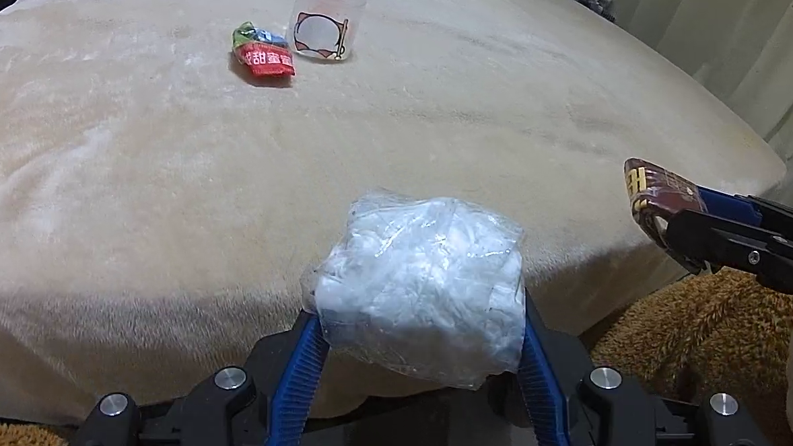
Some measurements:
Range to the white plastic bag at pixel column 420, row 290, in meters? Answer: 0.093 meters
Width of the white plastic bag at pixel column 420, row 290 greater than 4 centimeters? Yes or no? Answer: Yes
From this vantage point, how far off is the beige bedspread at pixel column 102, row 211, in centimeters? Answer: 16.6 centimeters
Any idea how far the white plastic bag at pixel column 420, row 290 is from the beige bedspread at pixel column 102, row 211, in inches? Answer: 7.0 inches
